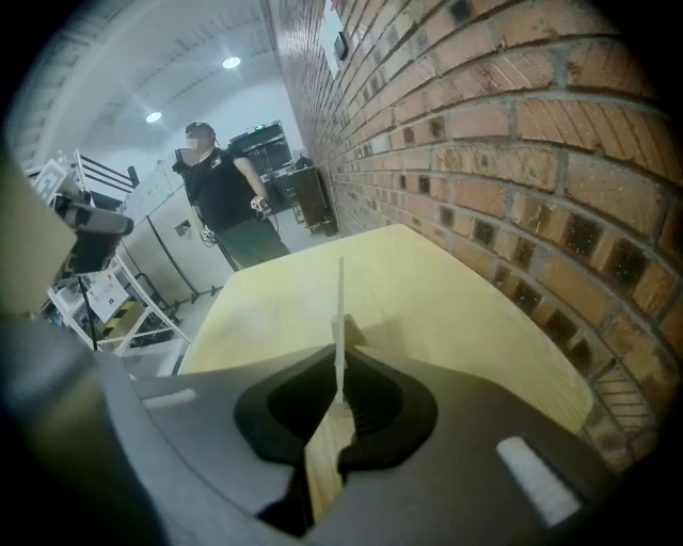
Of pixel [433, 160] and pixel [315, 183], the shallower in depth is pixel [433, 160].
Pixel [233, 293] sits 39.4 cm from the camera.
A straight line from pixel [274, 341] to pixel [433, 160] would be 46.4 cm long.
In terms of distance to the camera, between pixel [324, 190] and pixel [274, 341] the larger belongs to pixel [324, 190].
